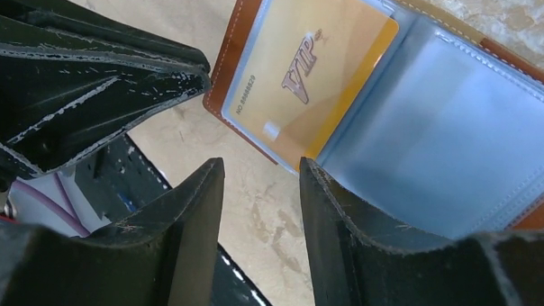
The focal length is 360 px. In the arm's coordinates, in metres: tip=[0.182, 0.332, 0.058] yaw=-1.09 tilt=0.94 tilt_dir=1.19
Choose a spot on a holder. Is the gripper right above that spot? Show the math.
Holder: pixel (245, 15)
Where the gripper would land: (302, 150)
Offset right in the image ≈ -0.031 m
Offset up in the image ≈ 0.064 m
Image right, in the arm's axes = (cos(yaw), sin(yaw)) = (cos(-1.09), sin(-1.09)) = (0.462, -0.887)
Image up, in the arm's axes = (-sin(yaw), cos(yaw)) = (0.887, 0.462)
Move = offset right × image right + offset up × image up = -0.031 × (0.462, -0.887) + 0.064 × (0.887, 0.462) = (0.042, 0.057) m
New position = tip + move = (0.182, 0.332) + (0.042, 0.057) = (0.224, 0.389) m
Distance to move = √(0.042² + 0.057²) = 0.071 m
Lined up (within 0.02 m)? 0.071 ≥ 0.02, so no
